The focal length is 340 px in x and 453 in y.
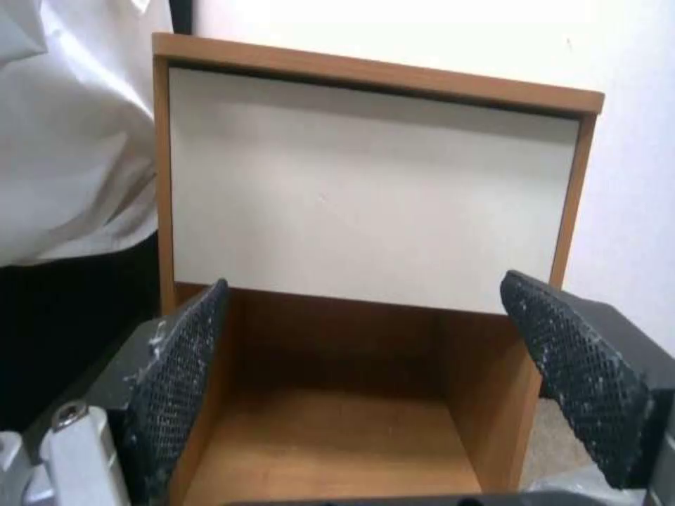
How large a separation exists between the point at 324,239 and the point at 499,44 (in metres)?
0.463

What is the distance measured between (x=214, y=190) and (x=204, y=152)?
27mm

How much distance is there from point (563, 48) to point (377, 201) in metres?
0.491

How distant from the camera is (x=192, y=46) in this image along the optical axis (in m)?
0.280

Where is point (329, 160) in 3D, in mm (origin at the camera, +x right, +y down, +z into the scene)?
(-7, -67, 315)

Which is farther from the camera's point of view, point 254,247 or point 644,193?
point 644,193

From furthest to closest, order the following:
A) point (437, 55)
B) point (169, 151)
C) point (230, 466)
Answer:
1. point (437, 55)
2. point (230, 466)
3. point (169, 151)

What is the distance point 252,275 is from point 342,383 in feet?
1.106

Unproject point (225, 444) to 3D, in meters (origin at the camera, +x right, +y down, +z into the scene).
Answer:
(-0.159, 0.199, 0.485)

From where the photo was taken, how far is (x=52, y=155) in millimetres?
260

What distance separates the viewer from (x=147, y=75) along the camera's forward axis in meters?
0.395

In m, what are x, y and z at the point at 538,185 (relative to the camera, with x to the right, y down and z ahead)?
(0.193, -0.052, 0.326)

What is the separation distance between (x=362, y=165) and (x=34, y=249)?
0.261 meters

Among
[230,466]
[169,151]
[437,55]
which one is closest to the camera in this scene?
[169,151]

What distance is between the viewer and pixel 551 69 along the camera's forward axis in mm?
589

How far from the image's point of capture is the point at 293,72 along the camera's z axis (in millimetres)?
288

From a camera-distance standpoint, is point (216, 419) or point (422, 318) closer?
point (216, 419)

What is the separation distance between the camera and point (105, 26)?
1.074ft

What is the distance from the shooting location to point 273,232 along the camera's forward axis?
0.328 meters

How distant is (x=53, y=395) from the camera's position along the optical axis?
1.073 feet

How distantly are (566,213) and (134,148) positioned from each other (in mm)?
449

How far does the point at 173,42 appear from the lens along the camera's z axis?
279 mm

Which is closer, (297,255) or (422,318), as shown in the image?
(297,255)
